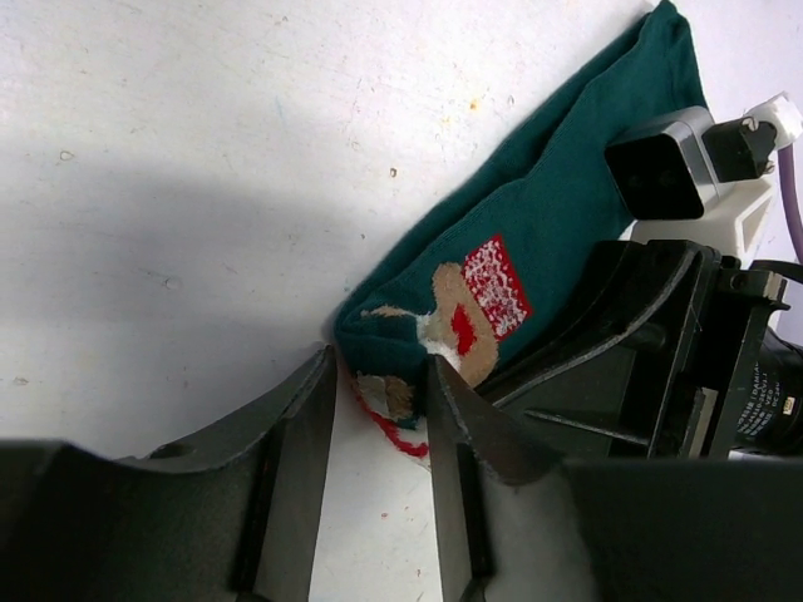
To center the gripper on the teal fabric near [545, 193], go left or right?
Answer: right
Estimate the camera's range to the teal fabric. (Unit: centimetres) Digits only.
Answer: 19.5
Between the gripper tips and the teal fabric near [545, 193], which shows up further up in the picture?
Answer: the teal fabric near [545, 193]
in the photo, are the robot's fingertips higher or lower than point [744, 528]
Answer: higher
